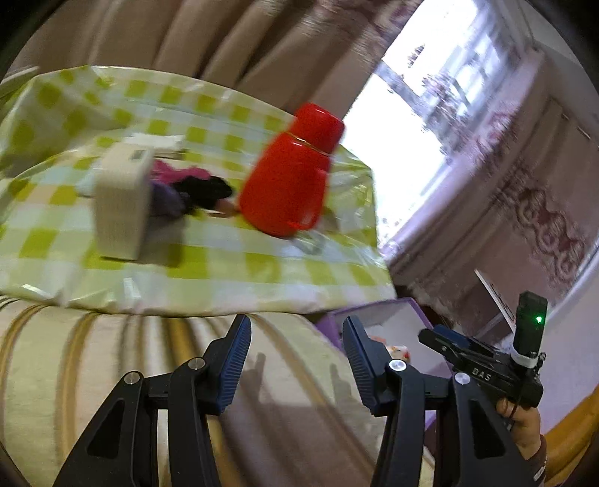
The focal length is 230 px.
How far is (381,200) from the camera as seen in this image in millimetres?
1272

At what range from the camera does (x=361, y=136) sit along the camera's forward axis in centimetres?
88.4

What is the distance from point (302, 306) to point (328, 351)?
115mm

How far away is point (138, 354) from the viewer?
12.3 cm

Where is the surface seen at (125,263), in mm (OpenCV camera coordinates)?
(-199, 8, 217)

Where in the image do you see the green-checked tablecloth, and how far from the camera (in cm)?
(194, 263), 27.8 cm

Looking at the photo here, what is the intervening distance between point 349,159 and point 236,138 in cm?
32.6

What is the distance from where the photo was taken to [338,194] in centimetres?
56.9

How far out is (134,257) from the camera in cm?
22.2

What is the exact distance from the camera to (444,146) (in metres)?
1.036

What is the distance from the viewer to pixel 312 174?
1.109 feet

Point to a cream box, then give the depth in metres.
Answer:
(122, 202), 0.165 metres

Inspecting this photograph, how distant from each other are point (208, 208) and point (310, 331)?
257 millimetres

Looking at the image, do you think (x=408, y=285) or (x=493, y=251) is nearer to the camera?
(x=493, y=251)

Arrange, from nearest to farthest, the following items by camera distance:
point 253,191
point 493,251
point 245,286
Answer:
point 245,286, point 253,191, point 493,251

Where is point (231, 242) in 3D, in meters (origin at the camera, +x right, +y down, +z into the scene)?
(-0.098, -0.021, 0.340)

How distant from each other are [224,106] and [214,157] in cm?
19.0

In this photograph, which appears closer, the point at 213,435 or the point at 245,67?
the point at 213,435

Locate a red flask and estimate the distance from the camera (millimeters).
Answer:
(287,175), 340 millimeters

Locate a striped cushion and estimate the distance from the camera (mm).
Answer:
[113, 356], 109 mm

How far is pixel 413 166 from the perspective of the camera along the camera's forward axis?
3.668ft
